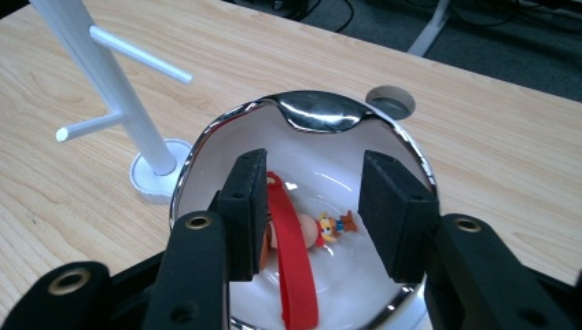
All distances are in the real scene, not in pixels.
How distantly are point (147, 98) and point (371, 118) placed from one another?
26.9 centimetres

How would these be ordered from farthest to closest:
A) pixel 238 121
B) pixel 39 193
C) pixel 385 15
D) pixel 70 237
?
1. pixel 385 15
2. pixel 39 193
3. pixel 70 237
4. pixel 238 121

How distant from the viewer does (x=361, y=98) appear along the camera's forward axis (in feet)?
1.011

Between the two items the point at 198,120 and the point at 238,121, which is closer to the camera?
the point at 238,121

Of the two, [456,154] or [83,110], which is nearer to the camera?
[456,154]

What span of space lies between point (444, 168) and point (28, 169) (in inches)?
14.91

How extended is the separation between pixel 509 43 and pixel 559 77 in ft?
0.833

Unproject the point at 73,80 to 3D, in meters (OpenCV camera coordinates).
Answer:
(-0.254, -0.099, 0.346)

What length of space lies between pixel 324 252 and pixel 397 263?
13.0 cm

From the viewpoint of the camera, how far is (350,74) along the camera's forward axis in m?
0.328

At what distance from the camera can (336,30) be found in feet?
4.655

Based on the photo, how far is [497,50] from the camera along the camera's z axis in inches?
51.43

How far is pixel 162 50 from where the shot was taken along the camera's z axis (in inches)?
14.57

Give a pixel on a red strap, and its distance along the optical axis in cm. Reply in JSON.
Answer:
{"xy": [294, 261], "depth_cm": 16.6}

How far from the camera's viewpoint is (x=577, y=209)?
230mm

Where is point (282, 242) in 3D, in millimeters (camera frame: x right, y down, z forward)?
(-5, 44, 171)

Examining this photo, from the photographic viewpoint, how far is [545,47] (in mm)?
1303

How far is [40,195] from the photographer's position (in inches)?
10.25
